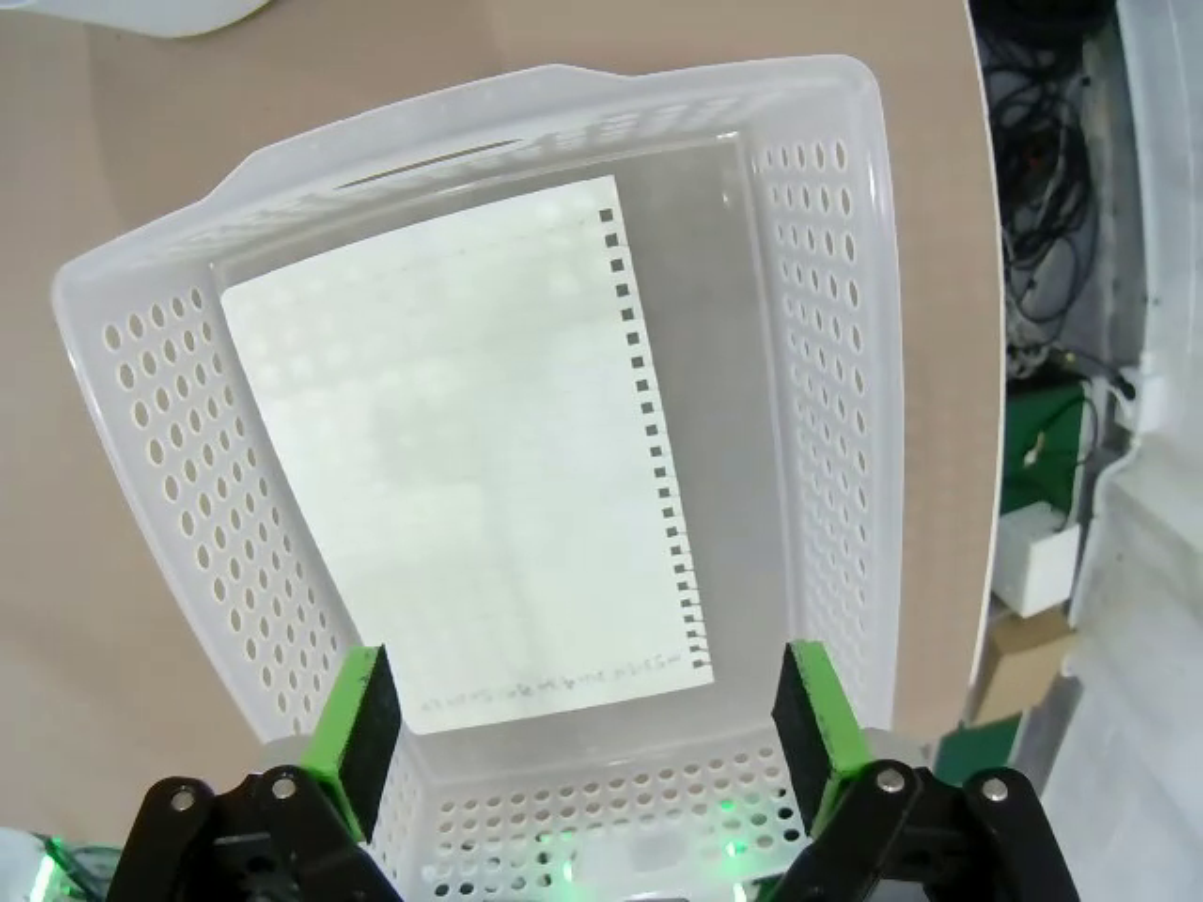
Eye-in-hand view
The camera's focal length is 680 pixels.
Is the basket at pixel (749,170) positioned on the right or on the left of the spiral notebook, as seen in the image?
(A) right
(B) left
A
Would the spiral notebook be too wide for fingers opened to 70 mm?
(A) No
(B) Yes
B
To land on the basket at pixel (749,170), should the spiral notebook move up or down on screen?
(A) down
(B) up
B
